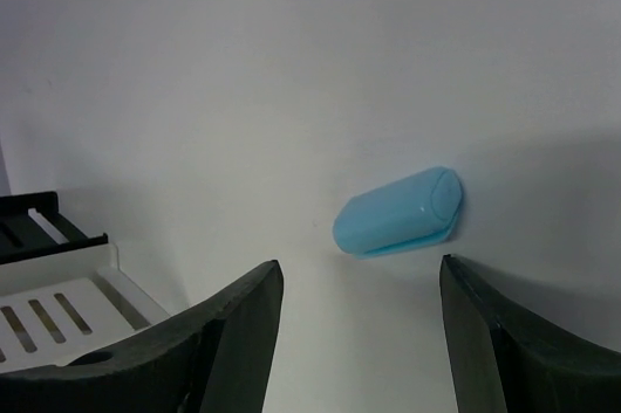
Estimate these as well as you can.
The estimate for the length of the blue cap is 45 mm.
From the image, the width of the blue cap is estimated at 21 mm.
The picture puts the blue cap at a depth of 135 mm.
